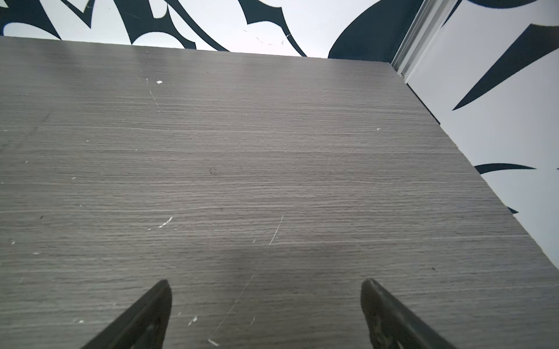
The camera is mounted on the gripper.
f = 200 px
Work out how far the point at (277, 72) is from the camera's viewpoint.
Estimated at 32.5 centimeters.
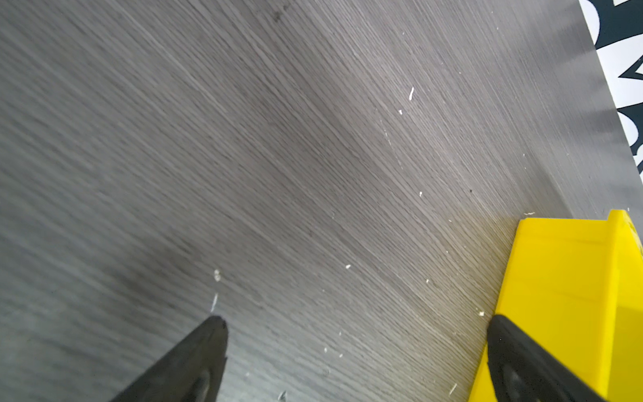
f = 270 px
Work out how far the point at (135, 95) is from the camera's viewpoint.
Estimated at 11.2 centimeters.
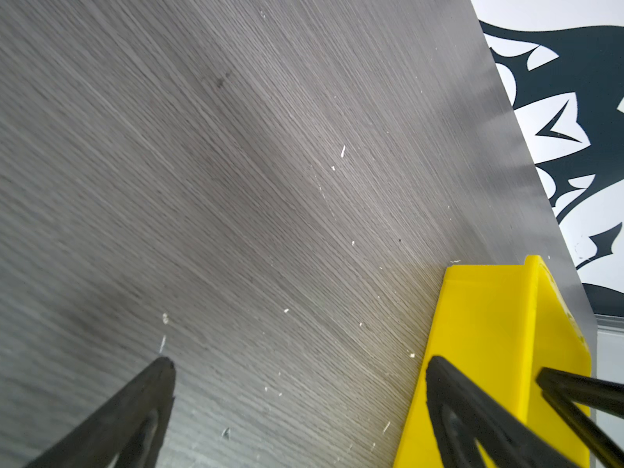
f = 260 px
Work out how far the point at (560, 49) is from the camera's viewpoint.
Estimated at 42.9 centimeters.
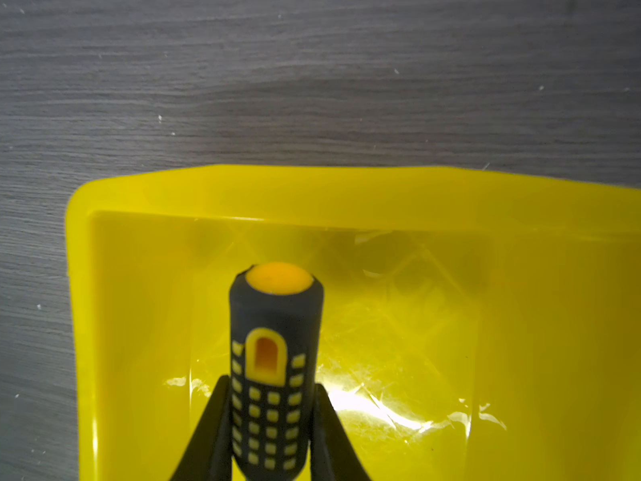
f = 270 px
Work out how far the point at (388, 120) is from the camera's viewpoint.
Estimated at 13.9 centimeters.
